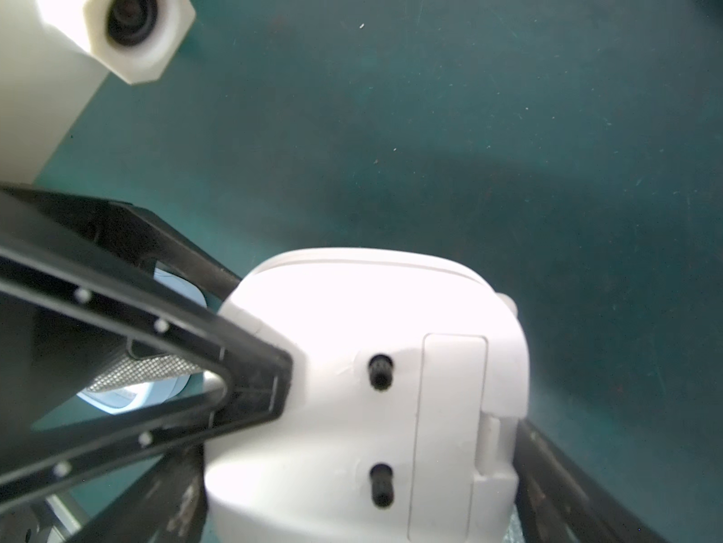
**Question:** What two moves in the plane perpendicular to the gripper's axis would put the TCP in line with the closed battery cover @ <449, 423>, in centimeters?
**Answer:** right by 2.4 centimetres / up by 2.1 centimetres

